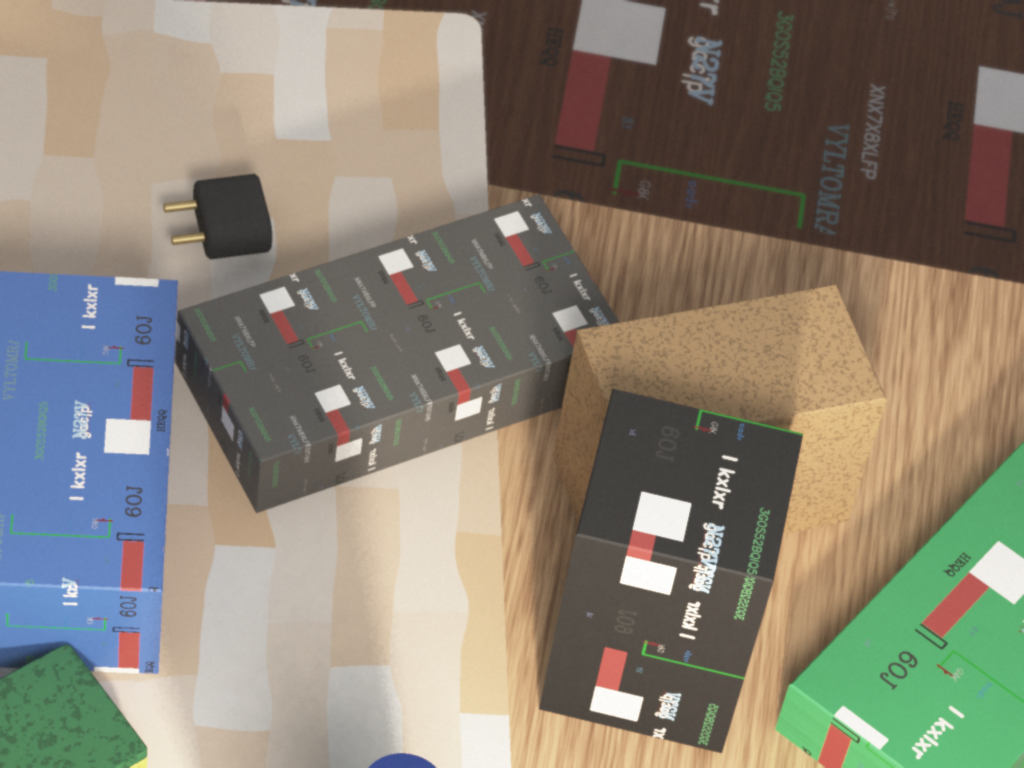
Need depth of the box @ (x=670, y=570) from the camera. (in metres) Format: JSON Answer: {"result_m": 1.34}
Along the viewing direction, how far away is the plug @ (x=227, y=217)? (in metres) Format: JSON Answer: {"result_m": 1.55}
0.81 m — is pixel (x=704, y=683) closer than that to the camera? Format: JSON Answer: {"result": false}
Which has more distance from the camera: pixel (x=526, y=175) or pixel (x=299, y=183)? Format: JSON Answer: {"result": "pixel (x=526, y=175)"}
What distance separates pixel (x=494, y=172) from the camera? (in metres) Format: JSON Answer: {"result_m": 2.66}
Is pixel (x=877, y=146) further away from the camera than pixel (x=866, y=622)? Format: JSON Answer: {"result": true}
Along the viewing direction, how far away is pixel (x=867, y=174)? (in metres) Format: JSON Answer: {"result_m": 2.70}
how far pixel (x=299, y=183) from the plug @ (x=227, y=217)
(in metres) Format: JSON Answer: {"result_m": 0.06}
